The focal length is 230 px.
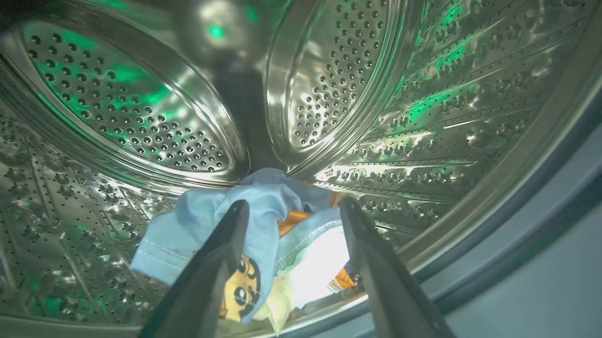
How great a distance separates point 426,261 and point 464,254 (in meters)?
0.020

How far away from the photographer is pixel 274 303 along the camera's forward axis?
5.15 inches

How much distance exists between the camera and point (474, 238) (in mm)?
121

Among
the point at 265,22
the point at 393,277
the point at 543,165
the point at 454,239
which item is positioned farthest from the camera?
the point at 265,22

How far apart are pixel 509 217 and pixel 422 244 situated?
0.048 meters

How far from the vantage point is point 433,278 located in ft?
0.426

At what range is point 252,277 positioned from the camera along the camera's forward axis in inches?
4.61

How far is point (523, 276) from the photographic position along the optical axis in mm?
101

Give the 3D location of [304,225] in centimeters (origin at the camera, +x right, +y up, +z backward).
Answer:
(0.3, -3.5, -12.9)

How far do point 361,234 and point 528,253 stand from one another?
9.1 centimetres

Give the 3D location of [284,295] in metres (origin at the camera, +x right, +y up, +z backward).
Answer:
(-0.009, -0.079, -0.135)

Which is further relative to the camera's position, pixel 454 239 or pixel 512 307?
pixel 454 239

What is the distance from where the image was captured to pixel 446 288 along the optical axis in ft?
0.405

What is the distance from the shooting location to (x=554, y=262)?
9.2 cm

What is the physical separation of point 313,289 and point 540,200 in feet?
0.418

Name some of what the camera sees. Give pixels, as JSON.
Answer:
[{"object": "washing machine", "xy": [141, 117]}]

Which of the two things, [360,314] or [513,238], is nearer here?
[513,238]

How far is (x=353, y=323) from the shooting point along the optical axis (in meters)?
0.139
